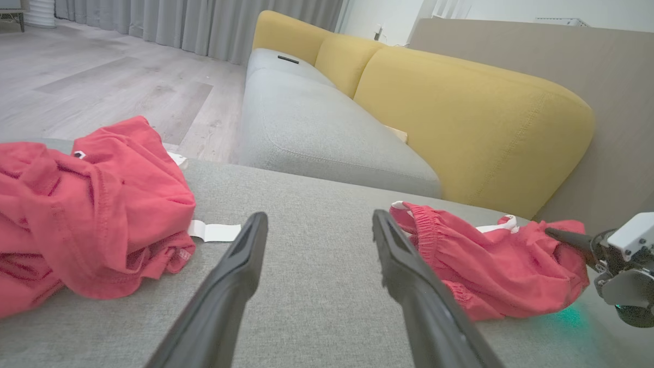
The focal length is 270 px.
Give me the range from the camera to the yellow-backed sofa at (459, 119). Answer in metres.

0.857 m

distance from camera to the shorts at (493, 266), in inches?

10.2 in

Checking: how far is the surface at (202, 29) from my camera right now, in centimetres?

310.7 cm

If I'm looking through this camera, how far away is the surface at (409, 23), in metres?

1.821 m

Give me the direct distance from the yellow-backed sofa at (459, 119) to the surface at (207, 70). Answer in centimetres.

250.7 cm

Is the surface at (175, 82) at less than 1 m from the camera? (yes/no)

no

